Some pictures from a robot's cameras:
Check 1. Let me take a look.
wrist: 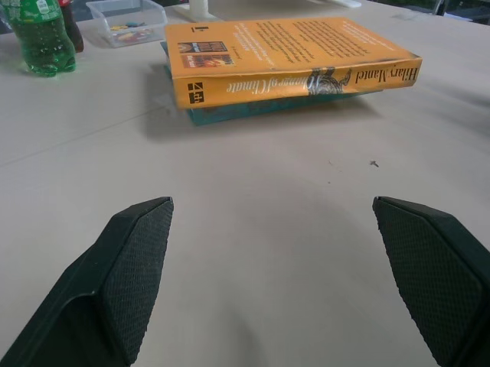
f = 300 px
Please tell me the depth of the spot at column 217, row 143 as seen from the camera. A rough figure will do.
Somewhere near 285 mm.
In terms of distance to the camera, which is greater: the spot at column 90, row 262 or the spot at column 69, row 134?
The spot at column 69, row 134 is further.
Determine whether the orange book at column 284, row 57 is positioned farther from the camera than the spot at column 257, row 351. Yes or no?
yes
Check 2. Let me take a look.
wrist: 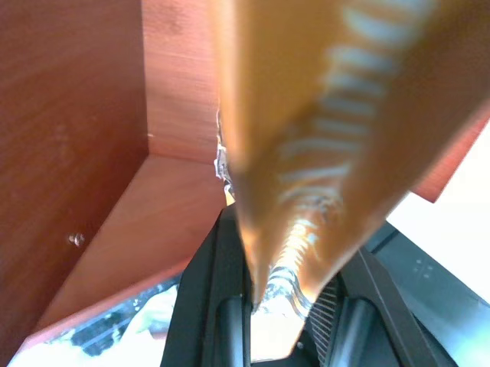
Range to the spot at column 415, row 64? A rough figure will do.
Close to 76 mm.
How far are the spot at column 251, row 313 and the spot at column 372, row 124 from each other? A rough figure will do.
That's roughly 57 mm.
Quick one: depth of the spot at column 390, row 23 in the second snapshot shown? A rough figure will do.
Its depth is about 73 mm.
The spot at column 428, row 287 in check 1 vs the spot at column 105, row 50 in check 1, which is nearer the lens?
I'd say the spot at column 428, row 287 in check 1.
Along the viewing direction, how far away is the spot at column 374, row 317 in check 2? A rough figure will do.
I'd estimate 61 mm.
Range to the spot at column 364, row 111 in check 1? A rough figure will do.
Maybe 336 mm.
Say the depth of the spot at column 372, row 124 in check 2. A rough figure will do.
It's about 79 mm away.
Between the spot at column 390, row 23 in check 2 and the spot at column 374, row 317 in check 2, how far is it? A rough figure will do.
Around 69 mm, point to point.
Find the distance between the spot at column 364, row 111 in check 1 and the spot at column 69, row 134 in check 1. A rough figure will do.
Straight line: 311 mm.
